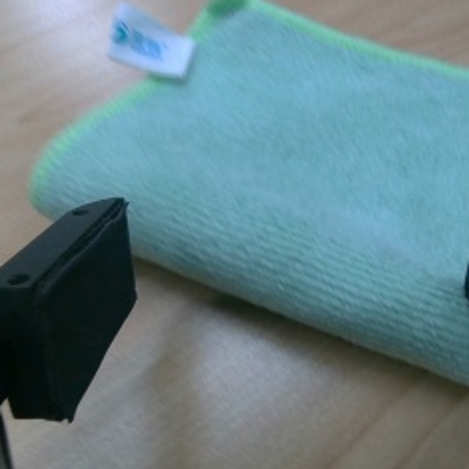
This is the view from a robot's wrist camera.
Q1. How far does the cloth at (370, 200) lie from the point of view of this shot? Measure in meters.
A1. It's roughly 0.131 meters from the lens.

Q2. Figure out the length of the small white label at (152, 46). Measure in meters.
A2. It's about 0.029 meters long.

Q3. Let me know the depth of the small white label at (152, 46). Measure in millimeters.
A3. About 164 millimeters from the camera.

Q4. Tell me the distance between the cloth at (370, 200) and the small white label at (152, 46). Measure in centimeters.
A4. It's about 10.2 centimeters.

